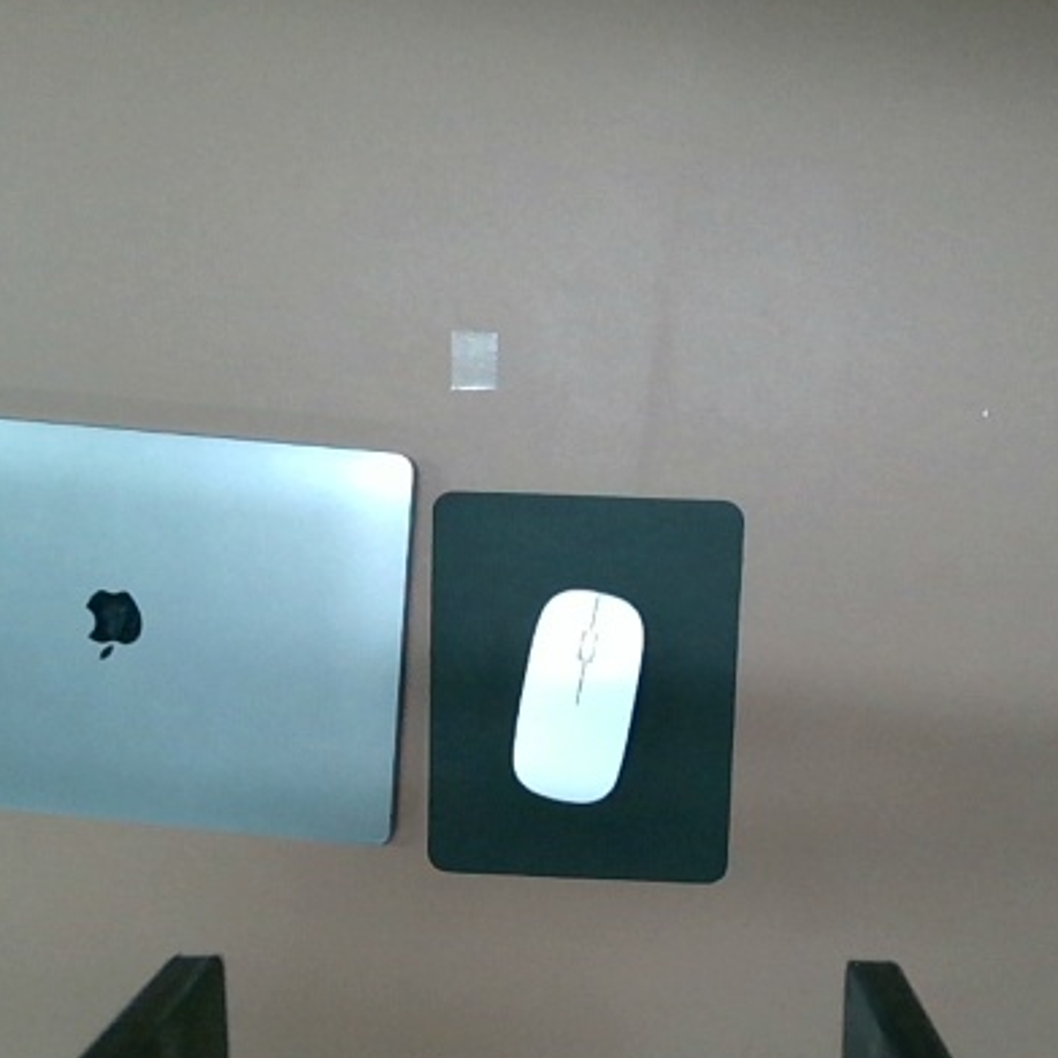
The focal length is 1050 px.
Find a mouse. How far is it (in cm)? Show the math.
Location: (585, 650)
Edges: (560, 802), (595, 594)
Apparent size = sqrt((595 - 560)^2 + (802 - 594)^2) = 211 px
True size ≈ 11.3 cm
Distance = focal length * true size / apparent size = 1050 * 11.3 / 211 = 56.2 cm
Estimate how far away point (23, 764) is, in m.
0.569
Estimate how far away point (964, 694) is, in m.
0.554
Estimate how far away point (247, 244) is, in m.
0.540
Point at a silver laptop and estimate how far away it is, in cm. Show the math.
Location: (104, 623)
Edges: (102, 815), (135, 432)
Apparent size = sqrt((135 - 102)^2 + (815 - 432)^2) = 384 px
True size ≈ 20.9 cm
Distance = focal length * true size / apparent size = 1050 * 20.9 / 384 = 57.1 cm
